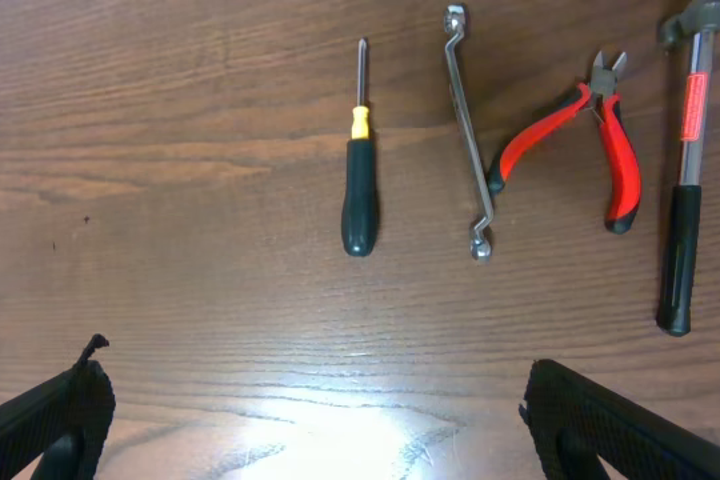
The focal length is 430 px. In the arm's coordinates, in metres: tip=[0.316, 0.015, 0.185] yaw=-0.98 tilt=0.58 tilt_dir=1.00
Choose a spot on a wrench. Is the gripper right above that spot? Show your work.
Wrench: pixel (486, 219)
Going straight down, the gripper lands at: (390, 321)
Offset right in the image ≈ 0.059 m
Offset up in the image ≈ 0.064 m
Image right, in the arm's axes = (cos(yaw), sin(yaw)) = (cos(-0.98), sin(-0.98)) = (0.557, -0.830)
Image up, in the arm's axes = (-sin(yaw), cos(yaw)) = (0.830, 0.557)
Move = offset right * image right + offset up * image up = 0.059 * (0.557, -0.830) + 0.064 * (0.830, 0.557) = (0.086, -0.013) m
New position = tip + move = (0.316, 0.015) + (0.086, -0.013) = (0.402, 0.002) m
Distance to move = sqrt(0.086^2 + (-0.013)^2) = 0.087 m
Lined up (within 0.02 m)? 0.087 >= 0.02, so no
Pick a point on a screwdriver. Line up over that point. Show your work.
Screwdriver: pixel (362, 188)
Going straight down, the gripper lands at: (390, 321)
Offset right in the image ≈ -0.017 m
Offset up in the image ≈ 0.085 m
Image right, in the arm's axes = (cos(yaw), sin(yaw)) = (cos(-0.98), sin(-0.98)) = (0.557, -0.830)
Image up, in the arm's axes = (-sin(yaw), cos(yaw)) = (0.830, 0.557)
Move = offset right * image right + offset up * image up = -0.017 * (0.557, -0.830) + 0.085 * (0.830, 0.557) = (0.061, 0.061) m
New position = tip + move = (0.316, 0.015) + (0.061, 0.061) = (0.377, 0.076) m
Distance to move = sqrt(0.061^2 + 0.061^2) = 0.086 m
Already lined up (within 0.02 m)? 0.086 >= 0.02, so no
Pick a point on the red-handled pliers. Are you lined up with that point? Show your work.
Red-handled pliers: pixel (595, 91)
Going straight down, the gripper lands at: (390, 321)
Offset right in the image ≈ 0.121 m
Offset up in the image ≈ 0.138 m
Image right, in the arm's axes = (cos(yaw), sin(yaw)) = (cos(-0.98), sin(-0.98)) = (0.557, -0.830)
Image up, in the arm's axes = (-sin(yaw), cos(yaw)) = (0.830, 0.557)
Move = offset right * image right + offset up * image up = 0.121 * (0.557, -0.830) + 0.138 * (0.830, 0.557) = (0.182, -0.024) m
New position = tip + move = (0.316, 0.015) + (0.182, -0.024) = (0.498, -0.009) m
Distance to move = sqrt(0.182^2 + (-0.024)^2) = 0.184 m
Lined up (within 0.02 m)? 0.184 >= 0.02, so no
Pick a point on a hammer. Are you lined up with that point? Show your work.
Hammer: pixel (699, 31)
Going straight down, the gripper lands at: (390, 321)
Offset right in the image ≈ 0.163 m
Offset up in the image ≈ 0.157 m
Image right, in the arm's axes = (cos(yaw), sin(yaw)) = (cos(-0.98), sin(-0.98)) = (0.557, -0.830)
Image up, in the arm's axes = (-sin(yaw), cos(yaw)) = (0.830, 0.557)
Move = offset right * image right + offset up * image up = 0.163 * (0.557, -0.830) + 0.157 * (0.830, 0.557) = (0.221, -0.048) m
New position = tip + move = (0.316, 0.015) + (0.221, -0.048) = (0.537, -0.033) m
Distance to move = sqrt(0.221^2 + (-0.048)^2) = 0.226 m
Lined up (within 0.02 m)? 0.226 >= 0.02, so no
